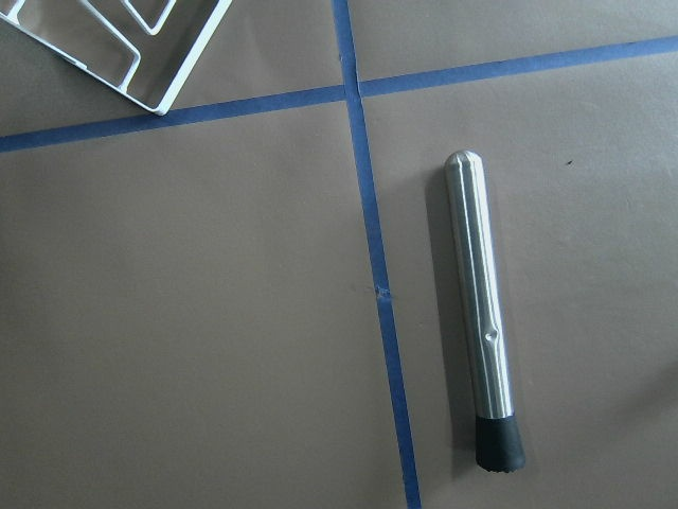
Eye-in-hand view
### please estimate depth for the point at (77, 234)
Answer in centimetres.
The point at (77, 234) sits about 31.9 cm away.

### how far between the point at (509, 418) and the point at (90, 199)
Answer in centimetres.
Best guess: 30.5 cm.

### camera to the point at (179, 275) distance pls
Answer in centimetres.
Roughly 32.4 cm.

### Please tell me the depth of the point at (90, 199) as seen from the camera. Answer in centimetres.
It's roughly 31.7 cm from the lens.

### Estimate how far from the lens the point at (509, 418) is. Answer in centimetres.
Its depth is about 32.0 cm.

### Check whether the distance from the camera to the point at (123, 250) exceeds 50 cm. (Y/N)
N

### Checking: how far is the point at (92, 445) from the point at (399, 227)? Answer in centimetres.
Looks like 25.3 cm.

